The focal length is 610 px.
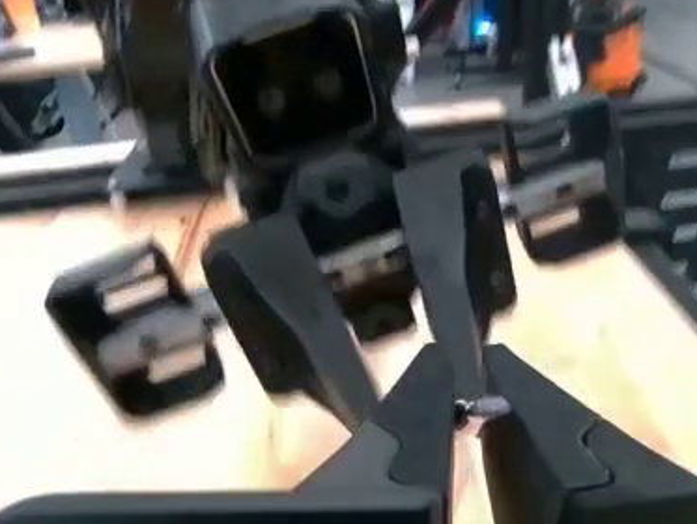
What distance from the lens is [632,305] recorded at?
0.370 metres

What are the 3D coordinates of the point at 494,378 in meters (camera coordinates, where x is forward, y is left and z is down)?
(0.088, -0.022, 0.017)

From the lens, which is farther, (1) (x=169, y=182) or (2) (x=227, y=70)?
(1) (x=169, y=182)

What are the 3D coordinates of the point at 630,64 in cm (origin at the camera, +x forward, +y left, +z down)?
(302.9, -147.2, -103.1)

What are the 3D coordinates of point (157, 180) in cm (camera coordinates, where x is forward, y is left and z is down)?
(59.1, 17.7, -7.6)

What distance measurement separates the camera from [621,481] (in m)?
0.058

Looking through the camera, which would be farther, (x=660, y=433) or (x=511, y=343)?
(x=511, y=343)

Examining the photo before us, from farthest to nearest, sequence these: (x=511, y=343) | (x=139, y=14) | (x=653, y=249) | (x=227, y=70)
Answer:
1. (x=139, y=14)
2. (x=653, y=249)
3. (x=511, y=343)
4. (x=227, y=70)

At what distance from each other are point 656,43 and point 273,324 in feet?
12.948

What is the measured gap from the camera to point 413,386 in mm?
86

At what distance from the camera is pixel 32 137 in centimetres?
205.5

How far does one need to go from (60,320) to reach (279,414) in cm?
16.3

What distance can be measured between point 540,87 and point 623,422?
0.373m

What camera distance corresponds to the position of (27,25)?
1972 mm

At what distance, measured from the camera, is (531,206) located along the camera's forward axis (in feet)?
0.672

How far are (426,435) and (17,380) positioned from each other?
1.258 ft

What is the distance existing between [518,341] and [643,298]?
0.094 metres

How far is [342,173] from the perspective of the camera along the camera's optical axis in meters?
0.194

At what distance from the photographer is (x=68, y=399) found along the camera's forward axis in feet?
1.197

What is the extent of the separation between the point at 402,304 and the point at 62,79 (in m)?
2.139

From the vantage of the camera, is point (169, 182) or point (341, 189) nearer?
point (341, 189)

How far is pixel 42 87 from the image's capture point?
2.008 meters

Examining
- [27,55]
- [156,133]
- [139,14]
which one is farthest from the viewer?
[27,55]
